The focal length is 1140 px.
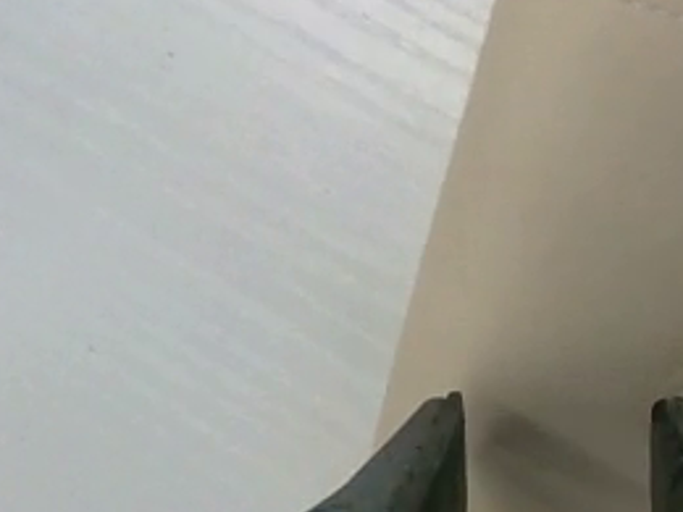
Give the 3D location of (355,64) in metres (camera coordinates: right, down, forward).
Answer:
(0.003, -0.028, 0.172)

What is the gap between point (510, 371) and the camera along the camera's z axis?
154 millimetres

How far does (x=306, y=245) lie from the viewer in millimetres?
184

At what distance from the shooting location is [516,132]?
0.147 m

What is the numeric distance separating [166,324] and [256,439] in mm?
24

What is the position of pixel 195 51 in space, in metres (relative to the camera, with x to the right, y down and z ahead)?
(-0.021, -0.031, 0.180)

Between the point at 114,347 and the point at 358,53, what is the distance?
68 mm

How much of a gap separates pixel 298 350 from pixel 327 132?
1.45 inches

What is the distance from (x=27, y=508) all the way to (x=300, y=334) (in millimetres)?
66

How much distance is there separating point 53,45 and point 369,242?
57 mm

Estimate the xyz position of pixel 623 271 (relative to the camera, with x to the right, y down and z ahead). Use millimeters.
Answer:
(37, 2, 144)

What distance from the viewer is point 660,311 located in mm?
143

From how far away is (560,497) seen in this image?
156 millimetres

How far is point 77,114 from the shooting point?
0.191 metres

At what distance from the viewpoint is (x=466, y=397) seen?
158 mm

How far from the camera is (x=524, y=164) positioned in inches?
5.77

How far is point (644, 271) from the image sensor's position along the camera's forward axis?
143 mm
